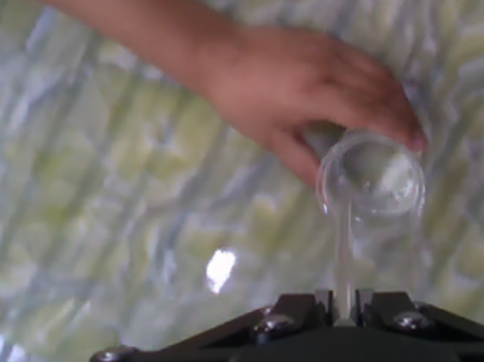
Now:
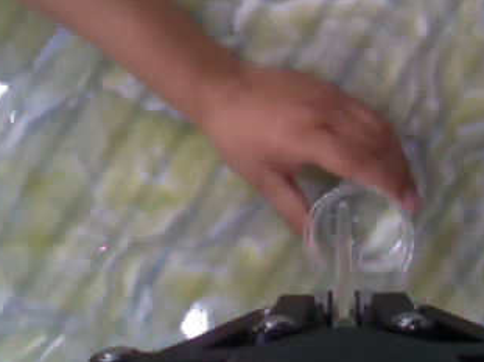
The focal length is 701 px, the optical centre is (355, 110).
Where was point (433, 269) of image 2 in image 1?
[446, 204]
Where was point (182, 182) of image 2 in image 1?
[191, 146]
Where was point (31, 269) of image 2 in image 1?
[53, 244]
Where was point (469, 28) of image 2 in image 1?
out of view
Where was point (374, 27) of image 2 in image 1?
out of view
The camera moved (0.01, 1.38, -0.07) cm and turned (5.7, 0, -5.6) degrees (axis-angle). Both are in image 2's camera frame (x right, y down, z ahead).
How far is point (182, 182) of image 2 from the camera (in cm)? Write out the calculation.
Match in image 1: (191, 146)
Lens distortion: small
With the camera's turn undone = (191, 146) rotated by (-5.7, 0, 5.6) degrees = (183, 200)
Shift in y = 200 - 182 = 18 px
Pixels from centre = 200 - 110 = 90 px
Depth = (focal length * move down - pixels from centre * move ahead) / shift = (701 * 1.38 - 90 * (-0.07)) / 18 = (967.38 - (-6.3)) / 18 = 973.68 / 18 = 54.1 cm
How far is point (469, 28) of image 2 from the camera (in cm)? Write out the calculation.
Match in image 1: out of view, so can't triangulate
Estimated depth ≈ 52.4 cm
